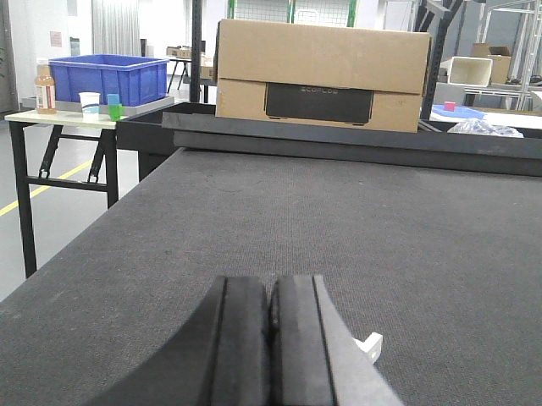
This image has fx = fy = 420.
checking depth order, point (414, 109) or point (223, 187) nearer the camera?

point (223, 187)

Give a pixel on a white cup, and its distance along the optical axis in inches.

(90, 101), 58.7 inches

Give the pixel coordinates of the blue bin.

(107, 78)

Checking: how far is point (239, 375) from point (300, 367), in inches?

0.4 inches

